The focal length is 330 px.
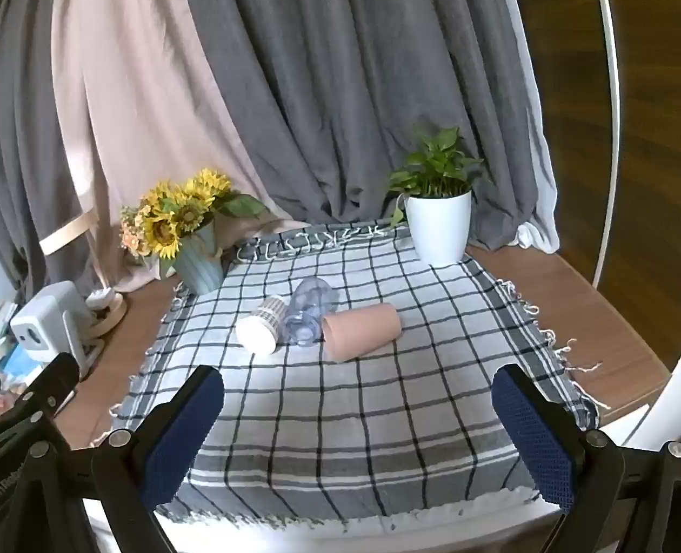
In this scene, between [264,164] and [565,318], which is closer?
[565,318]

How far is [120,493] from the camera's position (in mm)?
47

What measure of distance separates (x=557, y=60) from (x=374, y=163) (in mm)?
467

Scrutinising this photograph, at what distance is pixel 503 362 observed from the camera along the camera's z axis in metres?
0.424

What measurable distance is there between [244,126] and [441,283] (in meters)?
0.568

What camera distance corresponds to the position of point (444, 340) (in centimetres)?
49.1

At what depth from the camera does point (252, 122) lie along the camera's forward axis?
686mm

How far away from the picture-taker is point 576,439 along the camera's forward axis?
2.35 inches

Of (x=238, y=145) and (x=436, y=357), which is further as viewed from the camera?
(x=238, y=145)

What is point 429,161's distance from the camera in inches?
22.79

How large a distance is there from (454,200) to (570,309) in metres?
0.297

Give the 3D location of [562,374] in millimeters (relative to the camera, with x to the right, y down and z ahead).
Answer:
(305, 138, 373)

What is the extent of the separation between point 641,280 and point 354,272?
565 mm

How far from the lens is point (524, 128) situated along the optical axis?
0.546 m

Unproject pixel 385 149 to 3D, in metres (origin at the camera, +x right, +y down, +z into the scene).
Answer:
(0.102, -0.292, 0.721)

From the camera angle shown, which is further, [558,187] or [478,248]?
[478,248]

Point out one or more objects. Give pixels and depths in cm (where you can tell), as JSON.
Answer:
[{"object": "pink cup", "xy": [361, 331], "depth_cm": 47.0}, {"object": "clear plastic cup", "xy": [311, 312]}, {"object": "white potted plant", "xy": [438, 210], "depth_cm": 60.0}, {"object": "white patterned cup", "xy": [261, 326], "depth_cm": 51.7}, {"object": "sunflower vase", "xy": [191, 230], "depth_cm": 60.7}, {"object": "checked cloth", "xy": [352, 420], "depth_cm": 39.9}]

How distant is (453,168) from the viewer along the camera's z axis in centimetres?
57.6
